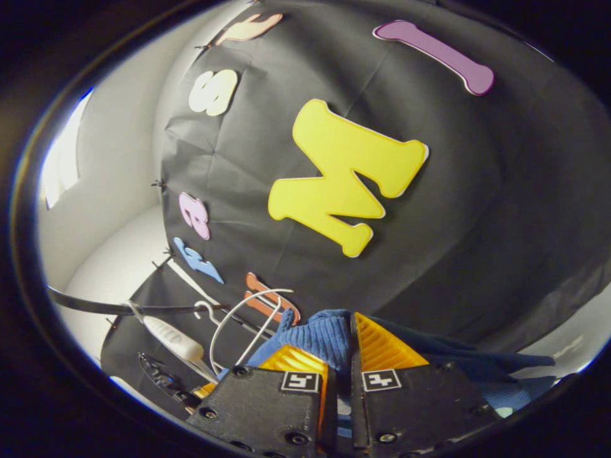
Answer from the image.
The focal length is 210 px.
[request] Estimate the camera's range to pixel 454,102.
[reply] Depth: 249 mm.
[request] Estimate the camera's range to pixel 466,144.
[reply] Depth: 279 mm.
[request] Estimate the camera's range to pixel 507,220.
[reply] Depth: 303 mm.
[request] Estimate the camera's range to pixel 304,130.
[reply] Depth: 418 mm.
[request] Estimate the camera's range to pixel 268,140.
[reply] Depth: 480 mm.
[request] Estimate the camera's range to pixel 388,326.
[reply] Depth: 118 mm.
